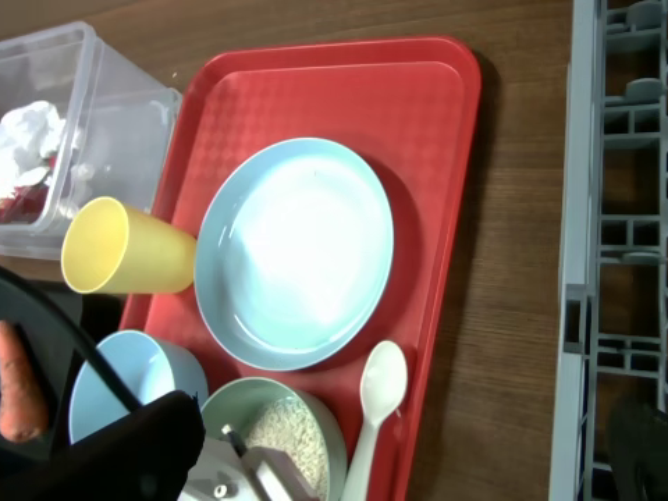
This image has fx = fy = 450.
[request] One statement says the cup is right of the image centre; another says it is left. Which should be rejected, the second or the first?
[reply] the first
[request] Which of the plate seen at (295, 238) or the cup could be photographed in full against the smaller backdrop?
[reply] the cup
[request] Would a computed width ratio of the plate seen at (295, 238) over the cup above one be a mistake?
[reply] no
[request] Is the right half of the image free of the cup?
[reply] yes
